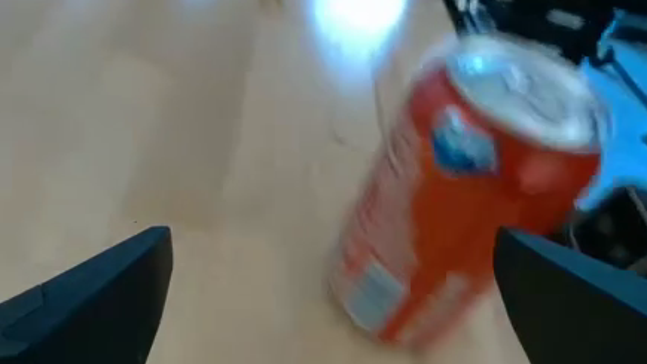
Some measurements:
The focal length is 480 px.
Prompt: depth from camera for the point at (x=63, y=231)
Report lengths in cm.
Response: Relative to the camera, the point at (x=63, y=231) sits at a depth of 21.0 centimeters.

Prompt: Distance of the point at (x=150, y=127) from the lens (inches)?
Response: The depth of the point at (x=150, y=127) is 10.6 inches.

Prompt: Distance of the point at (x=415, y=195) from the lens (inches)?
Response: Along the camera's viewing axis, the point at (x=415, y=195) is 6.2 inches out.

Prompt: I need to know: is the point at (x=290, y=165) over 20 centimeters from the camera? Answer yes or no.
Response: Yes

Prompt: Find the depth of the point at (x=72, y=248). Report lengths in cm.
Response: In camera coordinates, the point at (x=72, y=248) has a depth of 20.5 centimeters.

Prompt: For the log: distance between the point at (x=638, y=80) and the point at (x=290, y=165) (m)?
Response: Measured in 3D, the distance from the point at (x=638, y=80) to the point at (x=290, y=165) is 2.794 meters.

